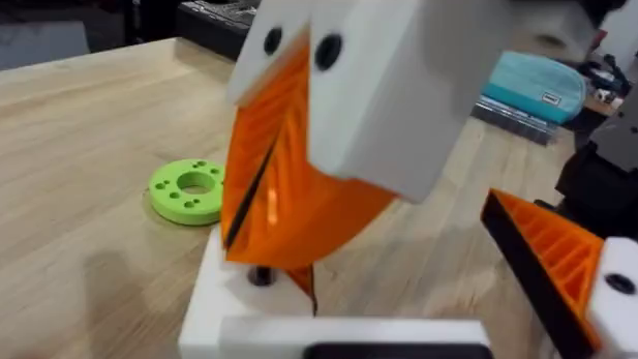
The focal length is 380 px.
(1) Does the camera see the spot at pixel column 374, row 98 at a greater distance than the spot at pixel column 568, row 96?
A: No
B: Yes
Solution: A
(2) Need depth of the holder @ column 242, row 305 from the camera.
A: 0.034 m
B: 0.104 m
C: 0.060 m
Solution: B
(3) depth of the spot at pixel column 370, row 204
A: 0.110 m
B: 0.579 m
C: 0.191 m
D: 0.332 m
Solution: A
